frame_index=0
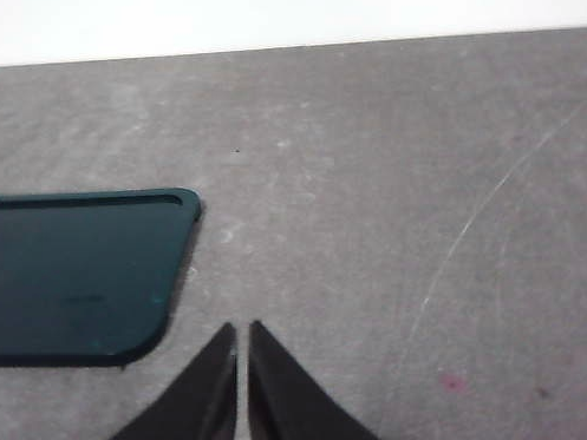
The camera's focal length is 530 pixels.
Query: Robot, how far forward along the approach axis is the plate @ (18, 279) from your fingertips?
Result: 19.8 cm
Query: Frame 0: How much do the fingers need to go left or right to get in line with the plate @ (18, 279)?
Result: Left: 14.1 cm
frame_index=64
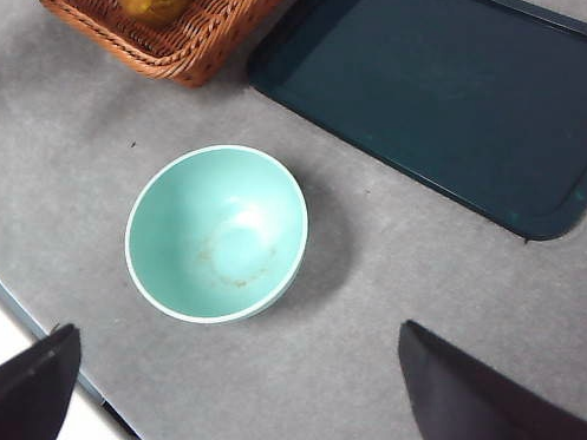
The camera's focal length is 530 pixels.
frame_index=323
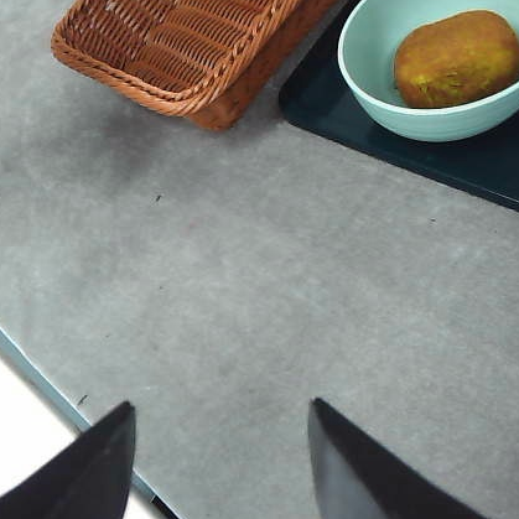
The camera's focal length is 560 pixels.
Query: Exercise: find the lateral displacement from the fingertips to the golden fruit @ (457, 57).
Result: Right: 13.4 cm
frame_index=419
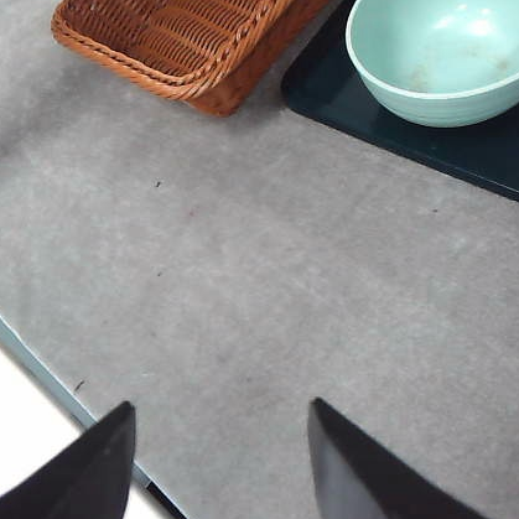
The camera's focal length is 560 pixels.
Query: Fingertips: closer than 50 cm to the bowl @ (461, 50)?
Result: Yep
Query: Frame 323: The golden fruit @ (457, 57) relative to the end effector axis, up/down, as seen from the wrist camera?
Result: Up: 7.7 cm
